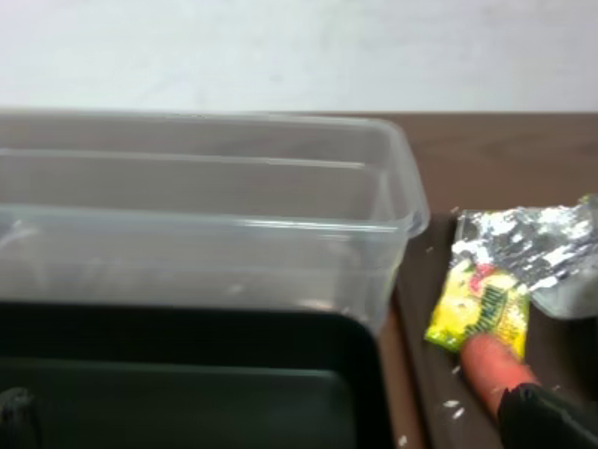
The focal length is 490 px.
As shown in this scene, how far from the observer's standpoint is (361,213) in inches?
14.36

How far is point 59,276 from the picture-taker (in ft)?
0.852

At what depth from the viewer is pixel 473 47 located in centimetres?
57.6

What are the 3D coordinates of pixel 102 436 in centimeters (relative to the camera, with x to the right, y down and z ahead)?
(-10.1, 10.8, 23.9)

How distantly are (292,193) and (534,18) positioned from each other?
1.288 feet

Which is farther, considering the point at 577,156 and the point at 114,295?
the point at 577,156

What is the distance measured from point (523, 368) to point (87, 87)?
1.758 ft

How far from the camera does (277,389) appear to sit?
26.8cm

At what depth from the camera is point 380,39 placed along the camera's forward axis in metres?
0.563

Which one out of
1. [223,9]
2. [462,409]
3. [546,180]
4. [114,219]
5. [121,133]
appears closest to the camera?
[114,219]

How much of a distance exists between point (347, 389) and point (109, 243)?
15.1 centimetres

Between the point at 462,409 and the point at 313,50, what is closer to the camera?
the point at 462,409

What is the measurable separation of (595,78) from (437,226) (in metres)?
0.366

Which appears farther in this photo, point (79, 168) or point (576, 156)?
point (576, 156)

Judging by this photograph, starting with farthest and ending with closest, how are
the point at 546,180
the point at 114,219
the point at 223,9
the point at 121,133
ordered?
the point at 223,9, the point at 546,180, the point at 121,133, the point at 114,219

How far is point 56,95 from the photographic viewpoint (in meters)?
0.568

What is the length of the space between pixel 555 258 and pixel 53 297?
12.44 inches

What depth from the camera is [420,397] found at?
0.267 m

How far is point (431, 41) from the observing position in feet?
1.861

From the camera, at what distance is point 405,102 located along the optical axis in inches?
23.89

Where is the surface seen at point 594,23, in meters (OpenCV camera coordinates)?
(0.333, -0.227, 0.571)

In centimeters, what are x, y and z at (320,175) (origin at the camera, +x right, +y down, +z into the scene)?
(1.5, -3.5, 35.8)

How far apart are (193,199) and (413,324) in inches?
7.28
